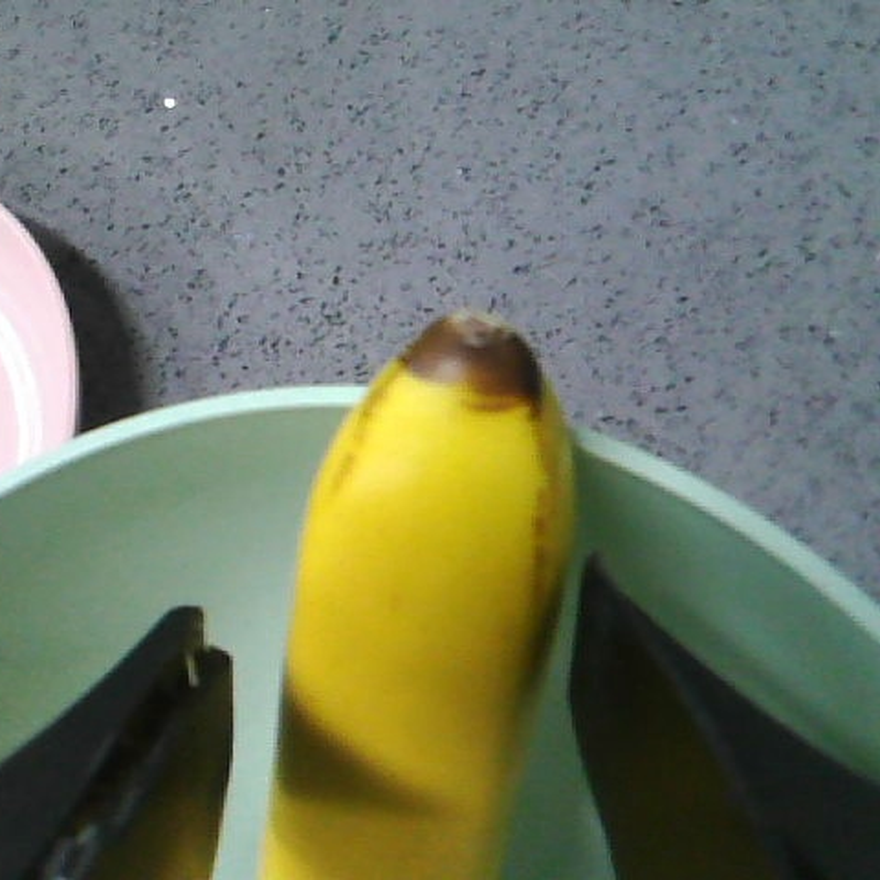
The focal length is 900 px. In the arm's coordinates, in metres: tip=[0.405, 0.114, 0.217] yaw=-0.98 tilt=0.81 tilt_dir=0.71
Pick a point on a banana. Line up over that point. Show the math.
Banana: pixel (433, 558)
Where the gripper would land: (400, 666)
Gap right in the image ≈ 0.005 m
Gap up in the image ≈ 0.010 m
Image right, in the arm's axes = (cos(yaw), sin(yaw)) = (cos(-0.98), sin(-0.98)) = (0.557, -0.830)
Image up, in the arm's axes = (-sin(yaw), cos(yaw)) = (0.830, 0.557)
Move = gap right × image right + gap up × image up = 0.005 × (0.557, -0.830) + 0.010 × (0.830, 0.557) = (0.011, 0.001) m
New position = tip + move = (0.405, 0.114) + (0.011, 0.001) = (0.416, 0.115) m
Length of the move = √(0.011² + 0.001²) = 0.011 m
Lined up before moving (within 0.02 m)? 0.011 < 0.02, so yes
